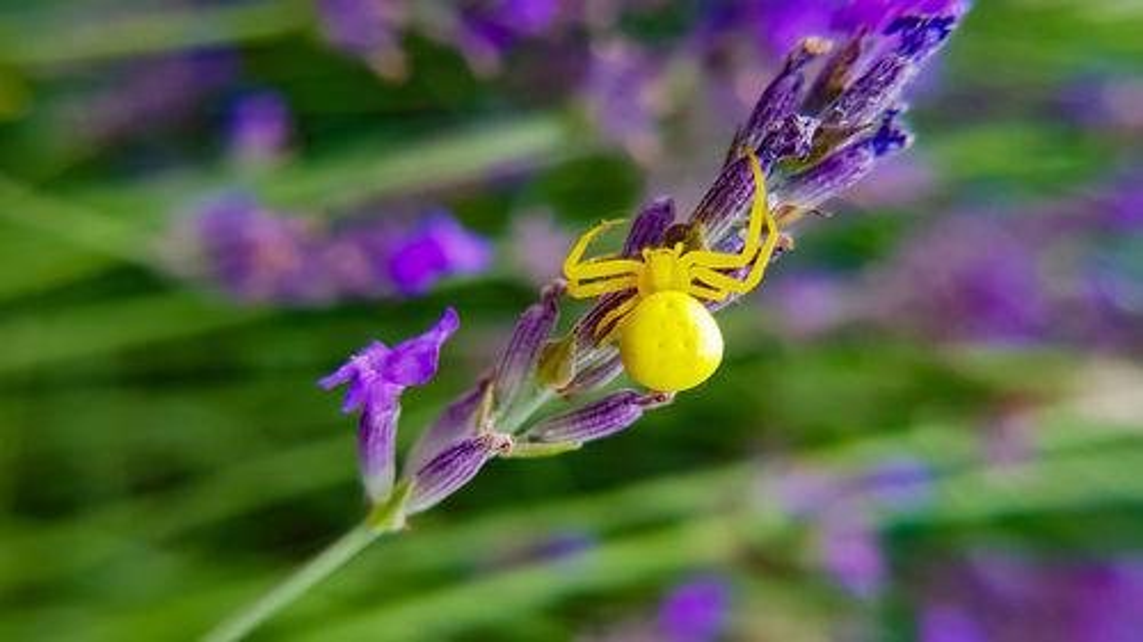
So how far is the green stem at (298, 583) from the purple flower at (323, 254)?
About 2 in
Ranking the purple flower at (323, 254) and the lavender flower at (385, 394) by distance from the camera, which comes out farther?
The purple flower
